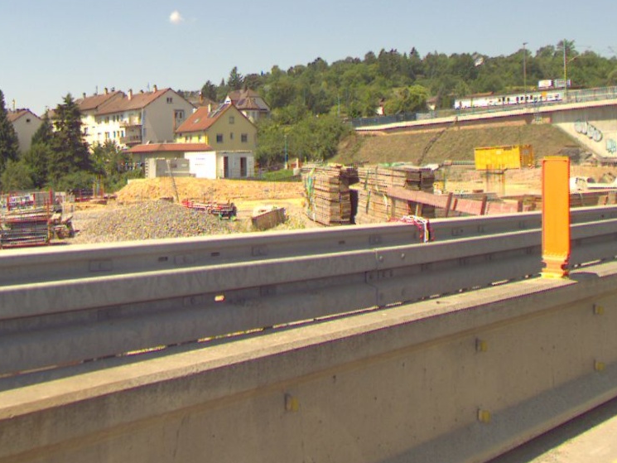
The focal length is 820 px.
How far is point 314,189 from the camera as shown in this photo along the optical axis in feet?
87.3

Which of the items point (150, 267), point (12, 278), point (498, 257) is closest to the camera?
point (498, 257)

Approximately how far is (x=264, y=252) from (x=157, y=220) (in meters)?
4.71

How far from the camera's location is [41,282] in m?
23.2

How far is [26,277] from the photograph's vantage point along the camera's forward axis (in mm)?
23249

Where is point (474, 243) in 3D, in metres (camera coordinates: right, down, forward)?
(1.02, 0.06, 5.60)

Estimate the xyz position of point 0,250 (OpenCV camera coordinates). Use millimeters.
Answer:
(-9294, 652, 23871)

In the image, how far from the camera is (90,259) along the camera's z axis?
959 inches

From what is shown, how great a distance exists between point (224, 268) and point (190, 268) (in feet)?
3.55

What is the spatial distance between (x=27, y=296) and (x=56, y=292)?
2.80 ft

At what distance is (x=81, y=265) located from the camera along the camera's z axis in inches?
950

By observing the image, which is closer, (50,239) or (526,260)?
(526,260)

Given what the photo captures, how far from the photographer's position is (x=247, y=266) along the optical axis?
22649 mm

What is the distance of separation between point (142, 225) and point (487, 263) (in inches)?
885

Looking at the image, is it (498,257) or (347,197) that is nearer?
(498,257)

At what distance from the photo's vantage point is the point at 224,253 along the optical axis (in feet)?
83.7

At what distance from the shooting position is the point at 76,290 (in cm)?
2342

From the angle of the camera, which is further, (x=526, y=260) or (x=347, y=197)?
(x=347, y=197)

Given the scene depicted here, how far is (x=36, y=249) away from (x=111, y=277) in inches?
101

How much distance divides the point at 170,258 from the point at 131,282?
1.53m

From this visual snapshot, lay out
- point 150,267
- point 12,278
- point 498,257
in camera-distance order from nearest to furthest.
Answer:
point 498,257 < point 12,278 < point 150,267

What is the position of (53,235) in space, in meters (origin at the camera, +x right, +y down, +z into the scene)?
(-8.45, 0.22, 26.54)

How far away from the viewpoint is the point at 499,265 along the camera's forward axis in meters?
5.91
